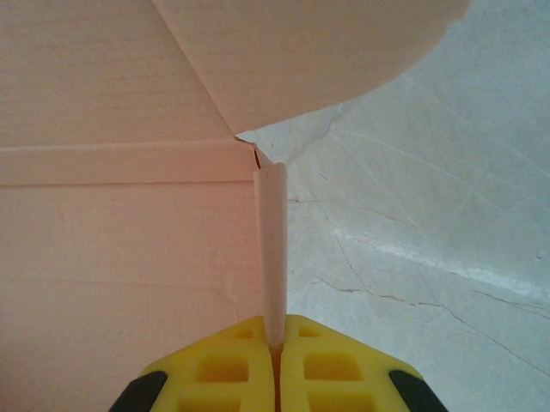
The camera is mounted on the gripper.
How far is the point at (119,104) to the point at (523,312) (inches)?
6.4 inches
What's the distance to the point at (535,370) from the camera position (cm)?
12.4 centimetres
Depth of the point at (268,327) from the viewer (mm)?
79 millimetres
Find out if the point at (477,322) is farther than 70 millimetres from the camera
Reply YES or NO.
YES
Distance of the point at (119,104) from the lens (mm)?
116 millimetres
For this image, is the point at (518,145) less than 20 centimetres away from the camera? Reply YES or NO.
YES
